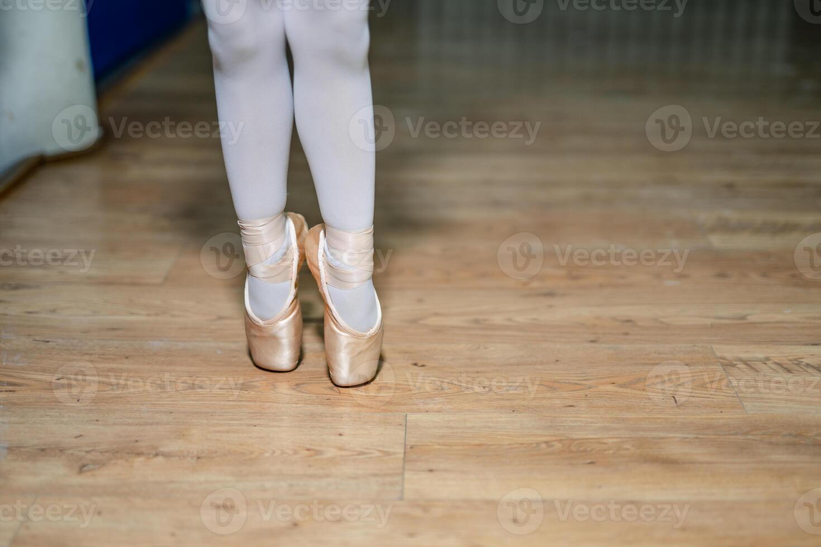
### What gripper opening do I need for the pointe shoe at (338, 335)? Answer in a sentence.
The true width of the pointe shoe at (338, 335) is 0.2 feet.

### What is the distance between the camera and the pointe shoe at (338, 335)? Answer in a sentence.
The camera's distance to the pointe shoe at (338, 335) comes out to 5.0 feet.

